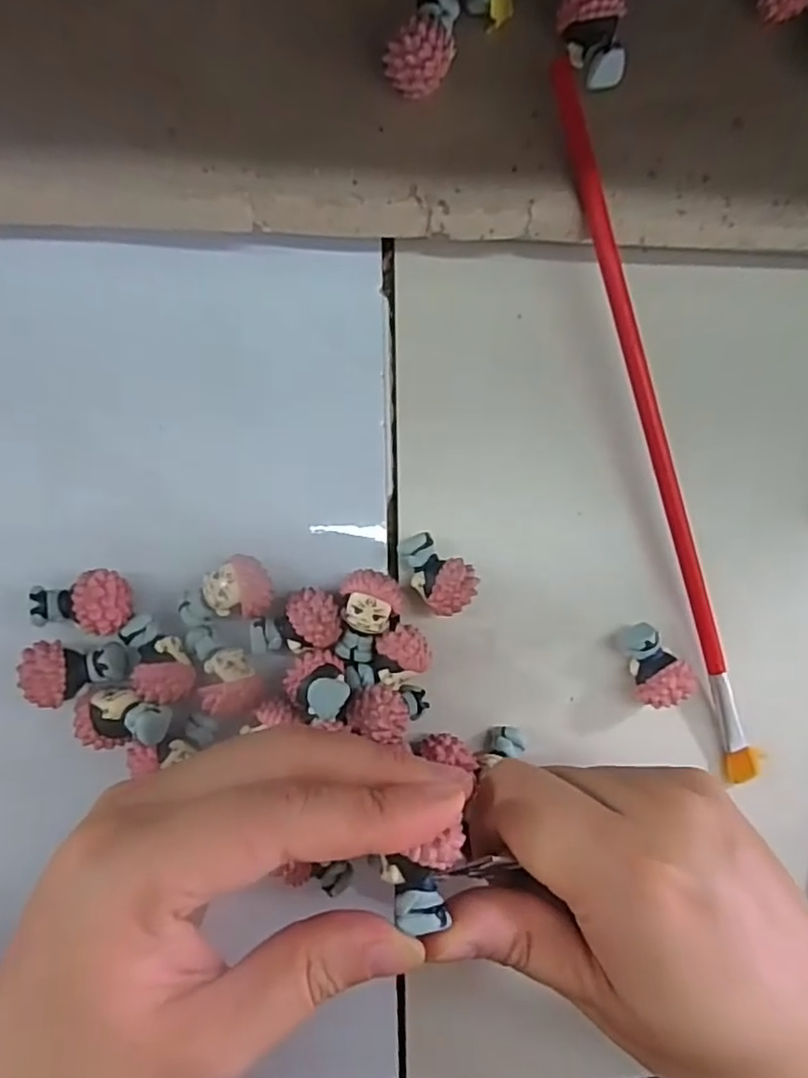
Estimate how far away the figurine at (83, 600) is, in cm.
20.5
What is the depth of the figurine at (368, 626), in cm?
21.7
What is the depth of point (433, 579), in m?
0.21
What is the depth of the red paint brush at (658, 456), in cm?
22.6
